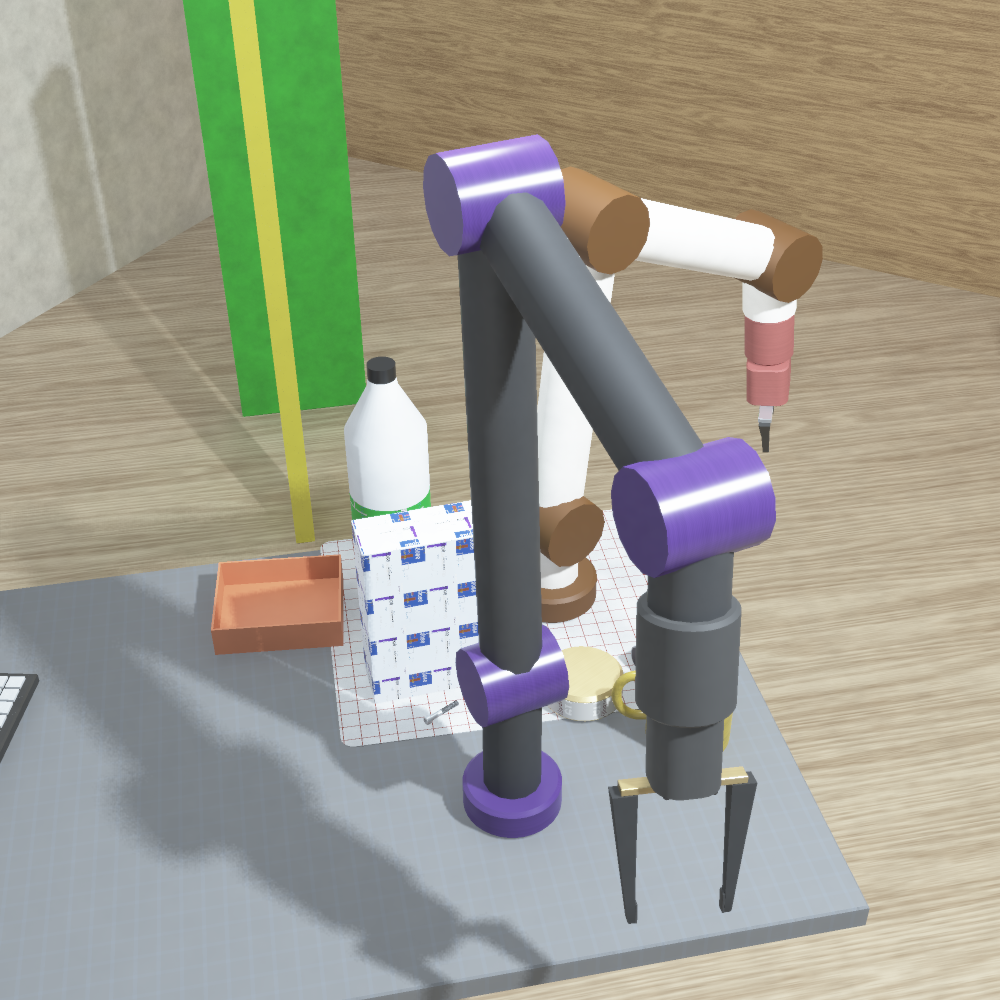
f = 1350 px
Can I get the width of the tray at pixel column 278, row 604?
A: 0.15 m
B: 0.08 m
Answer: A: 0.15 m
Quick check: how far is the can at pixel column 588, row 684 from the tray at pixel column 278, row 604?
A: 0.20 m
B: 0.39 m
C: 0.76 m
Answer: B: 0.39 m
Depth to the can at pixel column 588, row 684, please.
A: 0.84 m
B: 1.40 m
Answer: B: 1.40 m
